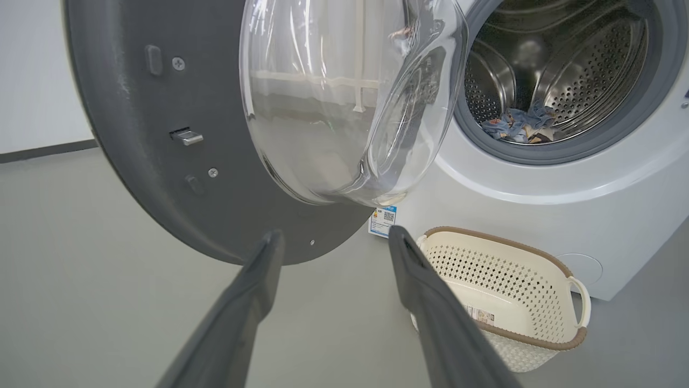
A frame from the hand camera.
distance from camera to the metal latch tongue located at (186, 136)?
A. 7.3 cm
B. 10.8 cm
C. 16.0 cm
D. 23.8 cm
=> C
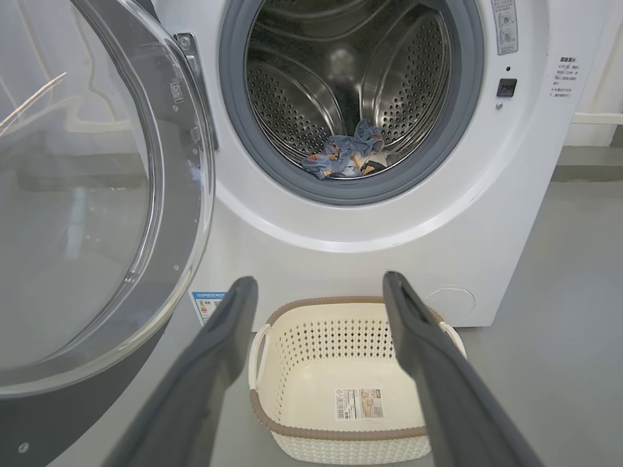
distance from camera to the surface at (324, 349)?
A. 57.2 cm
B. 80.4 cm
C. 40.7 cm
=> A
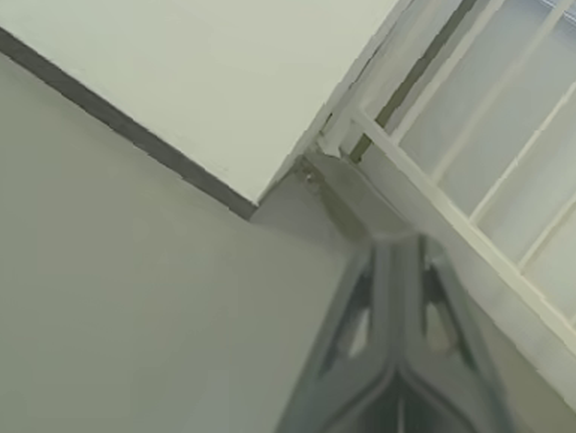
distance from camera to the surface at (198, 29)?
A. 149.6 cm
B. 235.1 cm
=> A
